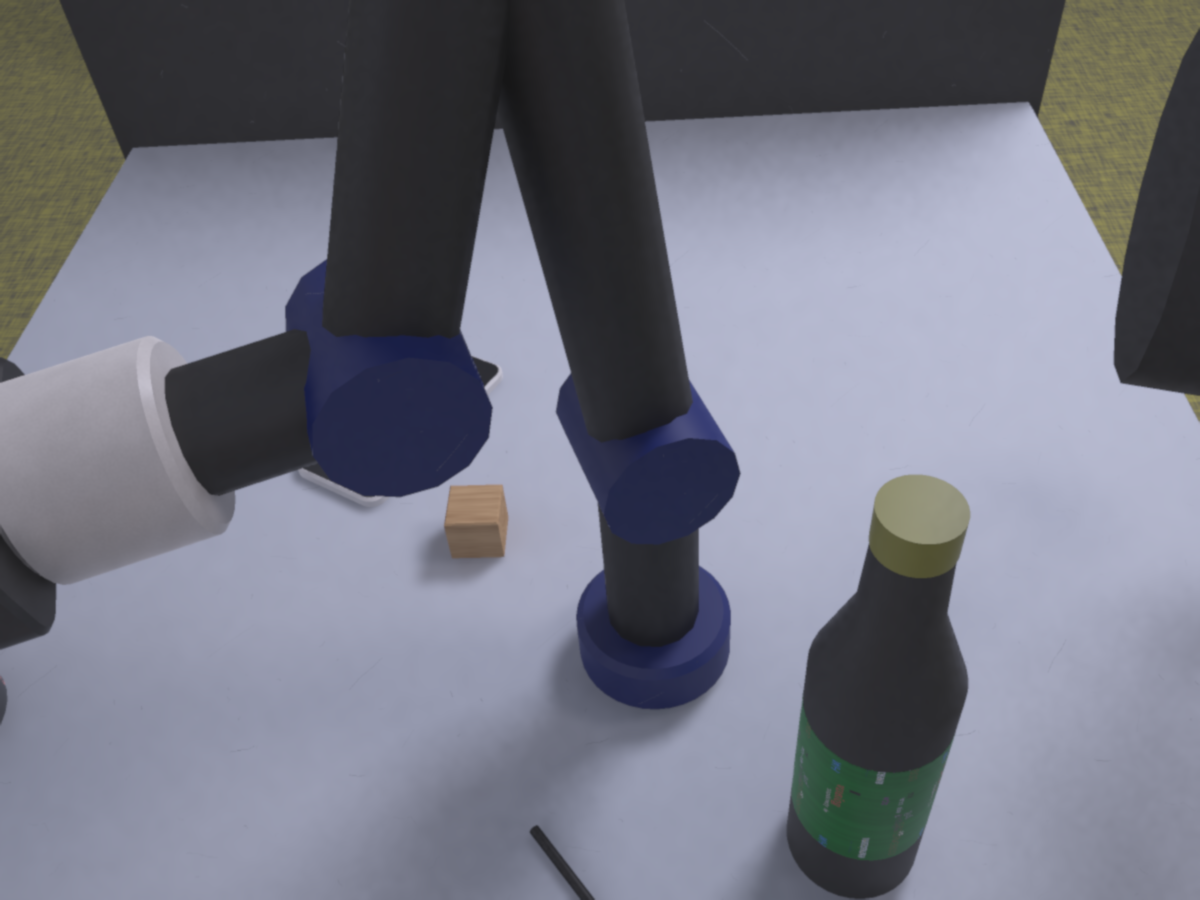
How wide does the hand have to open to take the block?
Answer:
3.6 centimeters
